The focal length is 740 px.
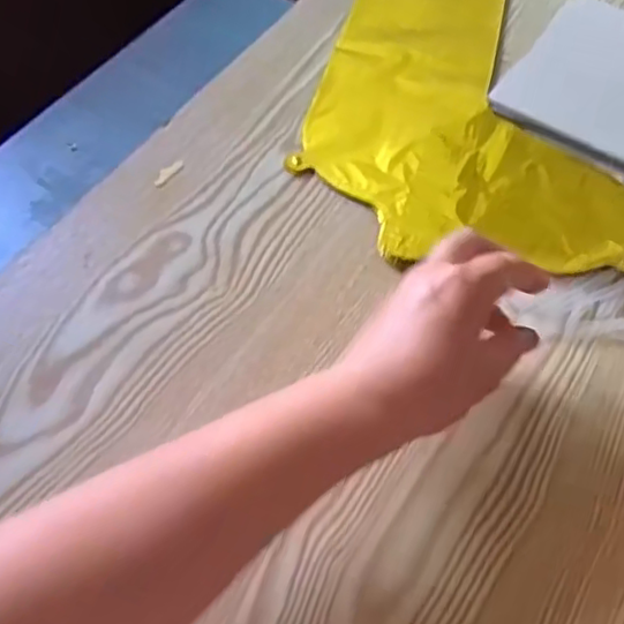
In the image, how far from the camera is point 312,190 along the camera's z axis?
0.517 meters

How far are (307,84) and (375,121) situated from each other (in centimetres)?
6.6

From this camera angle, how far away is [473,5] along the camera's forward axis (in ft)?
2.114

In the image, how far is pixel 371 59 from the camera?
0.601 metres

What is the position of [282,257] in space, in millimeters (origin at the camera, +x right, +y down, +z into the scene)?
(-19, -35, 482)

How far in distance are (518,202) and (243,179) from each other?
191mm

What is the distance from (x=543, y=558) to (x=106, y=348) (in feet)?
0.889

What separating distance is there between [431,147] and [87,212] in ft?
0.808

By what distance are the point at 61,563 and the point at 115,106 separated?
44.5 centimetres

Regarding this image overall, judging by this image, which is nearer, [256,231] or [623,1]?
[256,231]

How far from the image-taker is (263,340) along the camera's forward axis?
0.444m

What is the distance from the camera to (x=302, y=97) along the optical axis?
0.573 metres

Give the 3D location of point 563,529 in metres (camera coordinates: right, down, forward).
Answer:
(0.130, 0.113, 0.371)

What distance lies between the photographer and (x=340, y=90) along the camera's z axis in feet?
1.895

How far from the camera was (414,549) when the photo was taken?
1.199 feet

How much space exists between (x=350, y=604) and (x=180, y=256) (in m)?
0.243

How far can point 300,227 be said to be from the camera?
49.8 centimetres

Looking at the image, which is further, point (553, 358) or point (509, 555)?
point (553, 358)

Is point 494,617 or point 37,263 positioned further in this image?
point 37,263

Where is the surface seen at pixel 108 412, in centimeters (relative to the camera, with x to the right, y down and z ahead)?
(-11.3, 5.6, 41.4)

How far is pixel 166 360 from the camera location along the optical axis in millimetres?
437

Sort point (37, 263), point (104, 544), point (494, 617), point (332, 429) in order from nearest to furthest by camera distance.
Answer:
point (104, 544)
point (332, 429)
point (494, 617)
point (37, 263)

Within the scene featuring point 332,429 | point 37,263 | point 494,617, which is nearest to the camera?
point 332,429
